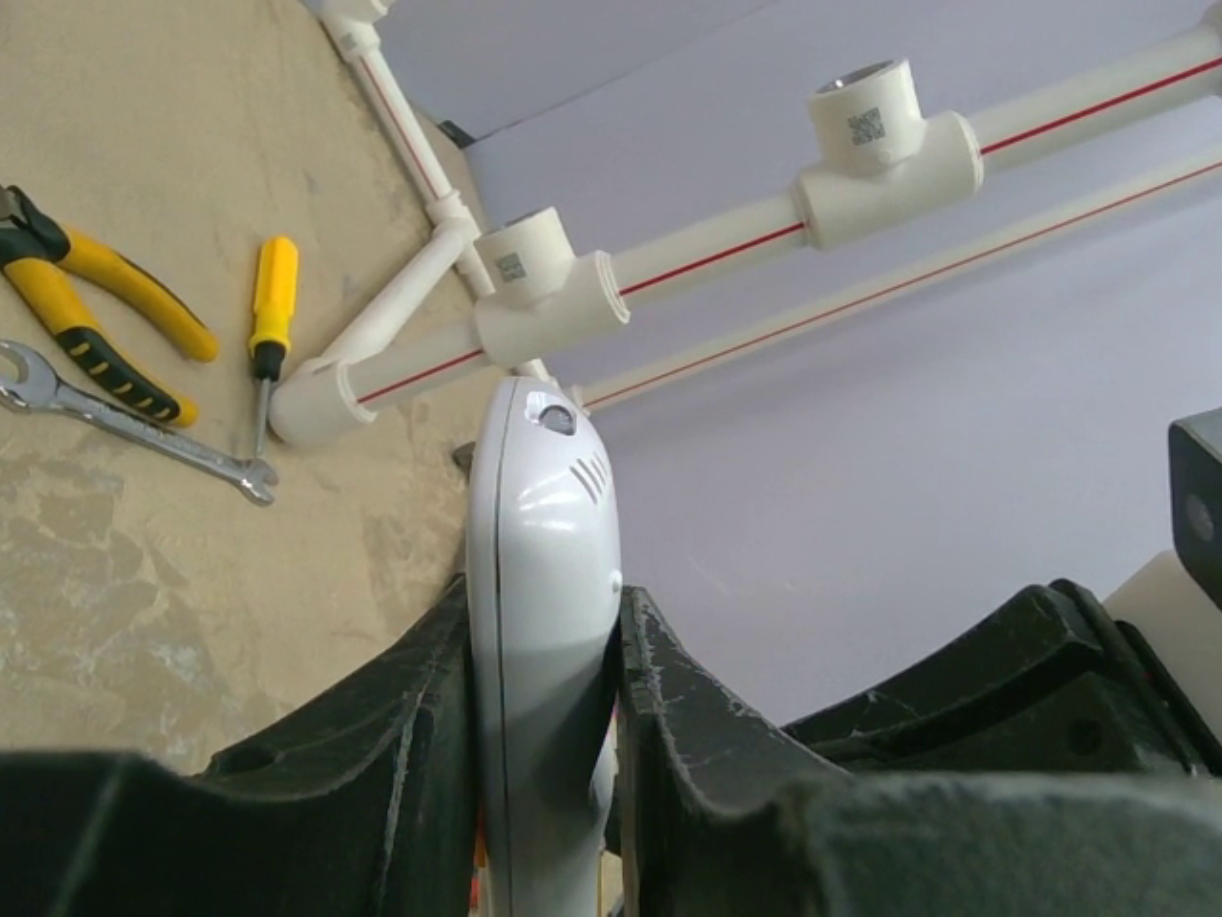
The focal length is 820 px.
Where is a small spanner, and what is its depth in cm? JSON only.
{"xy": [31, 392], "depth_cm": 27.9}
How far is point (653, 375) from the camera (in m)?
0.779
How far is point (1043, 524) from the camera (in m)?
0.744
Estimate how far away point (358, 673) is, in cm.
9.9
